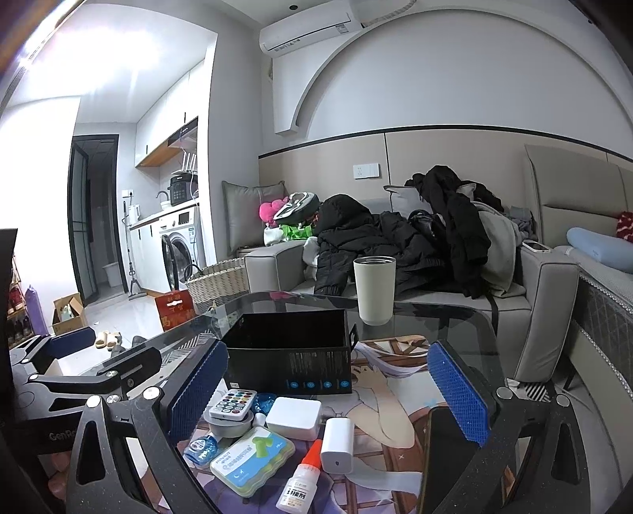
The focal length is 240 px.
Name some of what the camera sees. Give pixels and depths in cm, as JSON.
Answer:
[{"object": "green earplug case", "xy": [253, 461], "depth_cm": 17.0}, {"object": "open black box", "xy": [289, 356], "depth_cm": 27.8}, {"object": "white tumbler", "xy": [374, 291], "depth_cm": 45.9}, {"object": "white charger", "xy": [337, 445], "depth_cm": 16.8}, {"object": "white square box", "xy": [294, 412], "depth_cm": 23.3}, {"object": "dark phone", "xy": [451, 455], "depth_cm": 15.9}]

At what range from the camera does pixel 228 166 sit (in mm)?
1519

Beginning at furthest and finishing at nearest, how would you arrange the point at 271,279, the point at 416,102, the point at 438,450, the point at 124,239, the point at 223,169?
the point at 124,239
the point at 223,169
the point at 416,102
the point at 271,279
the point at 438,450

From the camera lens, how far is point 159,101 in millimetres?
1761

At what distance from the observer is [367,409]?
258 mm

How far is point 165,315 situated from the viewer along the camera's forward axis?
1320 mm

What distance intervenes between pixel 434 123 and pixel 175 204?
80.41 inches

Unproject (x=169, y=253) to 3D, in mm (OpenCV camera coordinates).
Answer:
(-1182, -158, 1529)

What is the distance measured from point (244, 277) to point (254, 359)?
3.428ft

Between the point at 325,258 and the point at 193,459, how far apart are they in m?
0.956

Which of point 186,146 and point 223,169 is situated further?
point 186,146

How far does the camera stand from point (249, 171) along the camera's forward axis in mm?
1729

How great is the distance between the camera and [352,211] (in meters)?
1.240

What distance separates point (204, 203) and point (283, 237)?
0.627 meters

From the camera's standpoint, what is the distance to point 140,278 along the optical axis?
2362 mm

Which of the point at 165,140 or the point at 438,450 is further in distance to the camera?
the point at 165,140

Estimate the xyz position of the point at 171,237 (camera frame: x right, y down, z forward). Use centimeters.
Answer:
(-123.1, -28.7, 160.4)

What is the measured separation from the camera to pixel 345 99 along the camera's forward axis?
1418 millimetres
